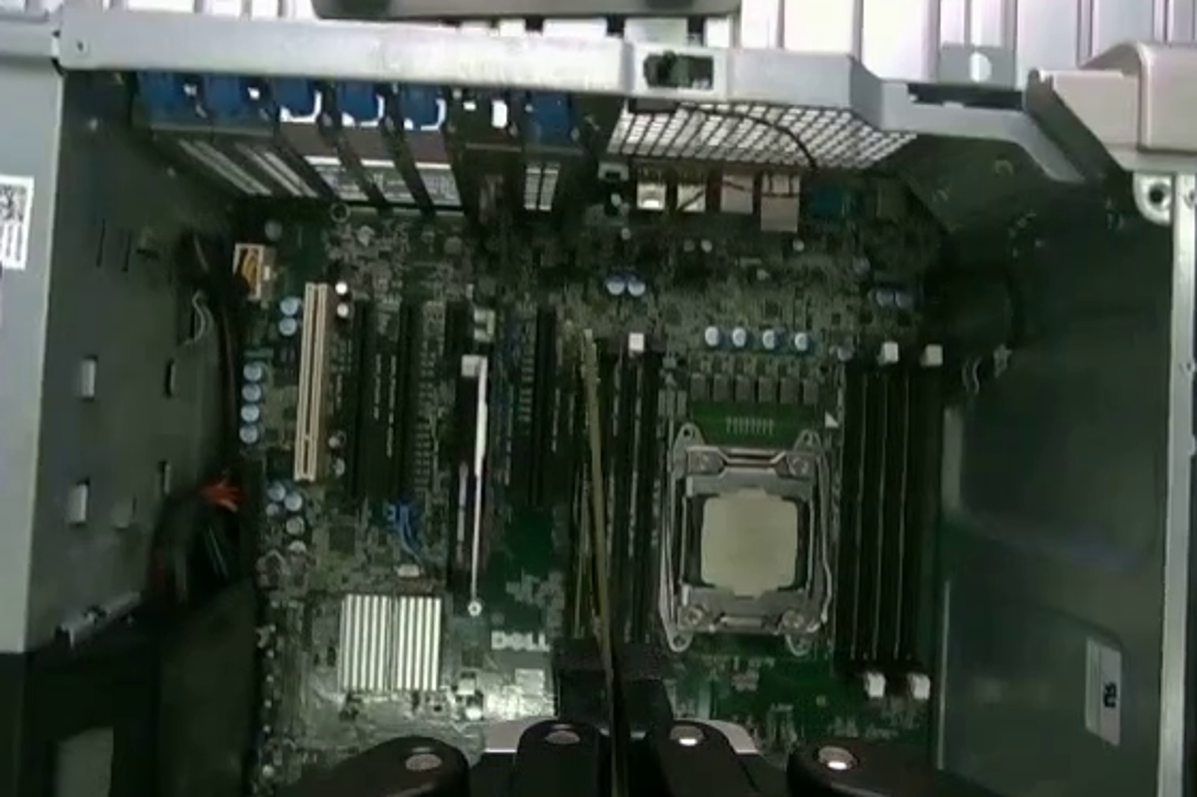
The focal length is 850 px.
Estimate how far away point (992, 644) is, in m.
0.347
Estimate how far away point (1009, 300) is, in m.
0.343
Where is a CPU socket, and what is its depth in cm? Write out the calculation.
Location: (744, 573)
Edge pixels: (743, 447), (743, 633)
Apparent size = 633 - 447 = 186 px
True size: about 8.3 cm
Depth = focal length * true size / apparent size = 850 * 8.3 / 186 = 37.9 cm
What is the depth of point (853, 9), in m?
0.416
